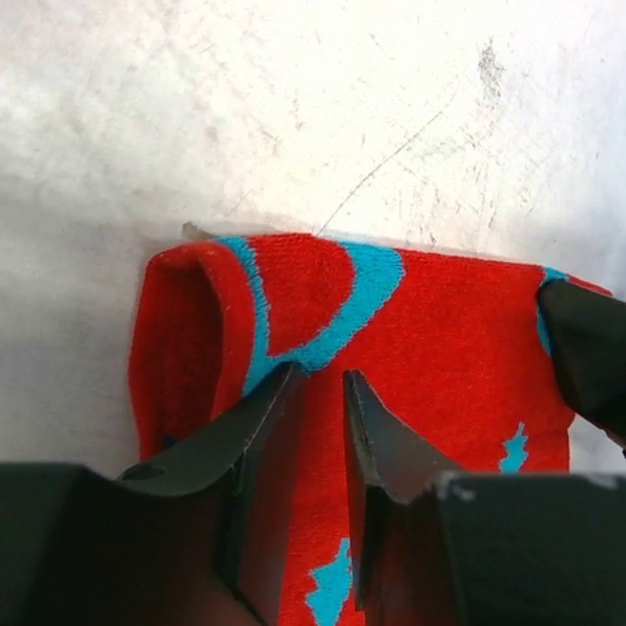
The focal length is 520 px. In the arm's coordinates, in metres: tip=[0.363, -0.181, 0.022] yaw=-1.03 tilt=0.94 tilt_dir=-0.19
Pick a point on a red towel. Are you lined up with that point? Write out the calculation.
Red towel: at (441, 331)
Where the gripper would land if lowered vertically: (308, 373)
Error right in the image ≈ 0.064 m
Error up in the image ≈ 0.001 m
Image right, in the arm's axes = (cos(yaw), sin(yaw)) = (cos(-1.03), sin(-1.03)) = (0.515, -0.857)
Image up, in the arm's axes = (-sin(yaw), cos(yaw)) = (0.857, 0.515)
Move = error right × image right + error up × image up = 0.064 × (0.515, -0.857) + 0.001 × (0.857, 0.515) = (0.034, -0.054) m
Target = tip + move = (0.363, -0.181) + (0.034, -0.054) = (0.397, -0.235) m
Distance to move = √(0.034² + (-0.054)²) = 0.064 m
Lined up (within 0.02 m)? 0.064 ≥ 0.02, so no
